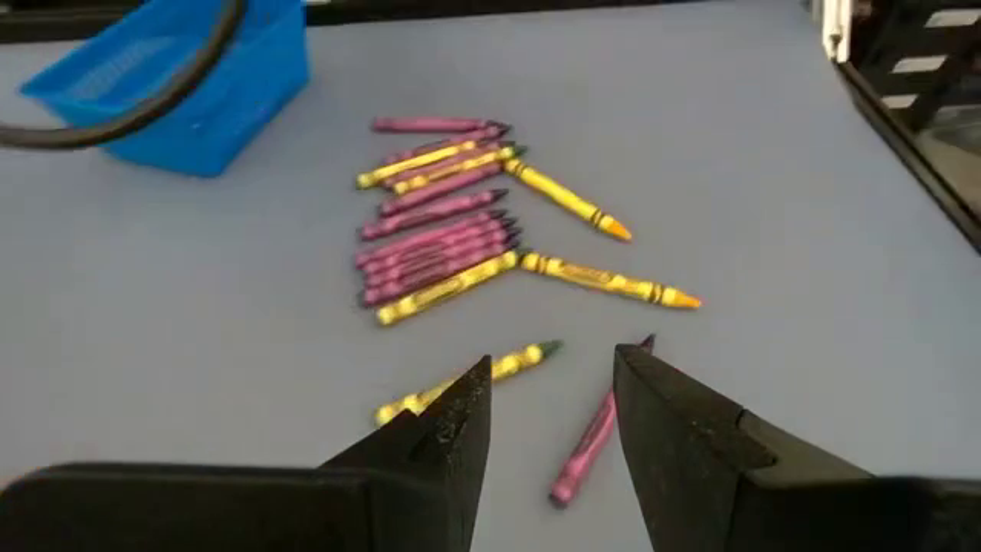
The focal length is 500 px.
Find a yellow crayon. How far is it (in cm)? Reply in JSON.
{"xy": [560, 193], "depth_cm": 29.3}
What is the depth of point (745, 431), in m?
0.065
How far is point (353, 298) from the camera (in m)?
0.261
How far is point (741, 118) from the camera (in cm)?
34.0
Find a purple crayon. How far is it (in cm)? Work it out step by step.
Position in the image: (454, 206)
Opposite edges: (360, 235), (505, 190)
Size in pixels = sqrt((505 - 360)^2 + (235 - 190)^2) = 152 px
True size ≈ 8.9 cm
Depth = focal length * true size / size in pixels = 500 * 8.9 / 152 = 29.3 cm
